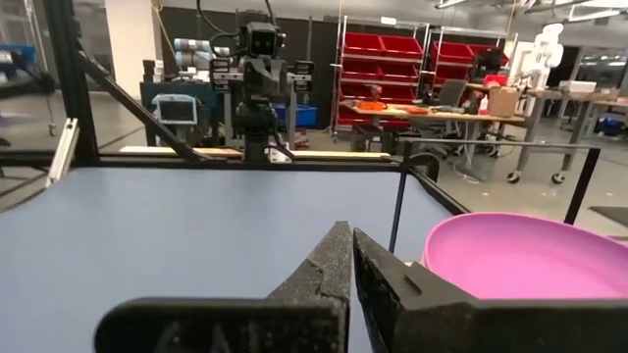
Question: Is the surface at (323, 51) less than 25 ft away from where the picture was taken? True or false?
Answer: True

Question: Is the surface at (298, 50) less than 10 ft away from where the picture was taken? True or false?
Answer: False

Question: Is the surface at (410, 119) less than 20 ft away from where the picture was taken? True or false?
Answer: True

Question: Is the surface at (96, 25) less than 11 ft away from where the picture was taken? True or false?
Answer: False

